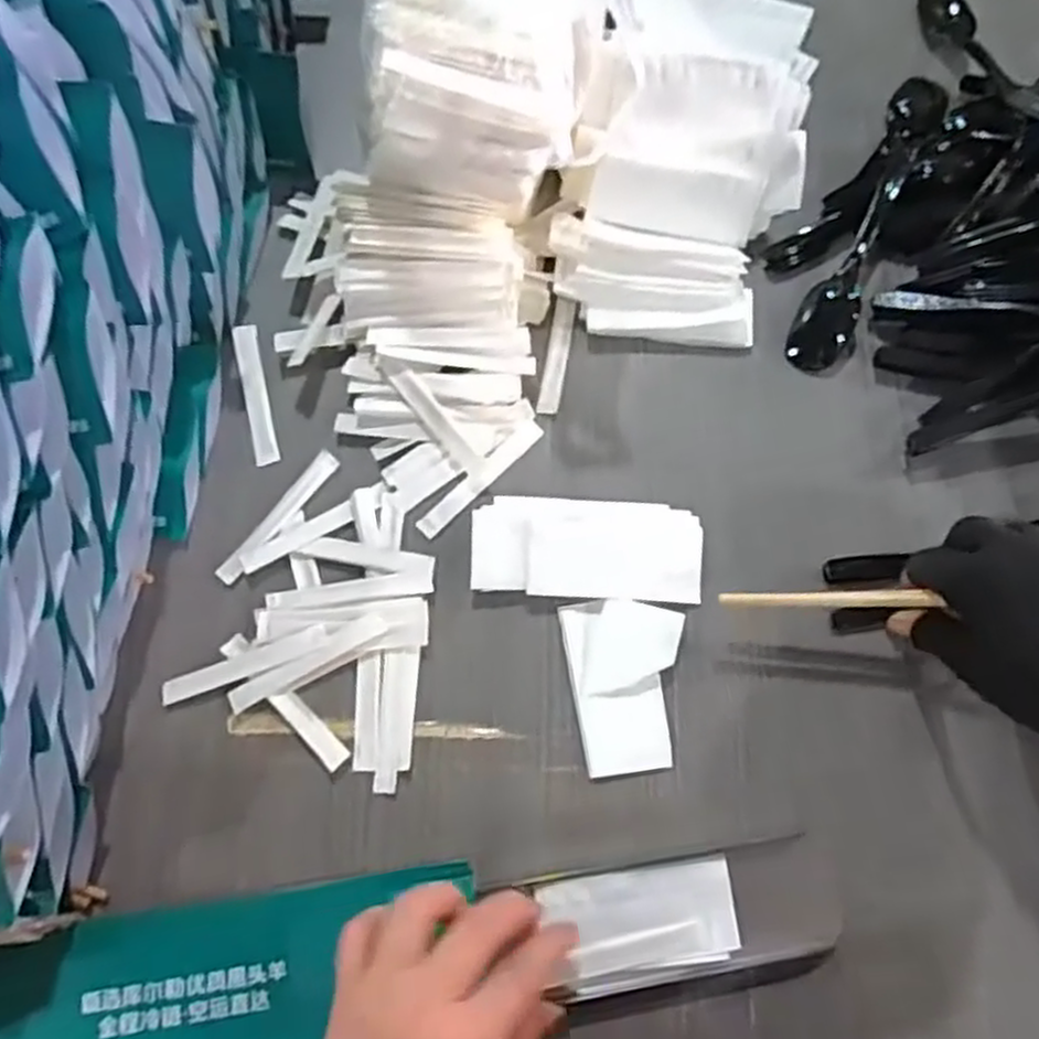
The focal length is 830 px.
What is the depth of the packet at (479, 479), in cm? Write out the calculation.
Edge pixels: (422, 533), (538, 424)
Actual size ≈ 9.1 cm
Size in the image = √((538 - 422)² + (533 - 424)²) = 159 px
Distance from the camera = focal length × actual size / size in the image = 830 × 9.1 / 159 = 47.5 cm
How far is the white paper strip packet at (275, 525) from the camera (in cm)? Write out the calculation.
Edge pixels: (333, 456), (222, 582)
Actual size ≈ 9.6 cm
Size in the image = √((333 - 222)² + (582 - 456)²) = 168 px
Distance from the camera = focal length × actual size / size in the image = 830 × 9.6 / 168 = 47.4 cm
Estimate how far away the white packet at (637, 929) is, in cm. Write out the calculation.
Edge pixels: (543, 916), (731, 882)
Actual size ≈ 9.3 cm
Size in the image = √((731 - 543)² + (916 - 882)²) = 191 px
Distance from the camera = focal length × actual size / size in the image = 830 × 9.3 / 191 = 40.4 cm
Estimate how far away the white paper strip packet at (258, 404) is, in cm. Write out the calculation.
Edge pixels: (242, 325), (268, 465)
Actual size ≈ 8.5 cm
Size in the image = √((268 - 242)² + (465 - 325)²) = 142 px
Distance from the camera = focal length × actual size / size in the image = 830 × 8.5 / 142 = 49.7 cm
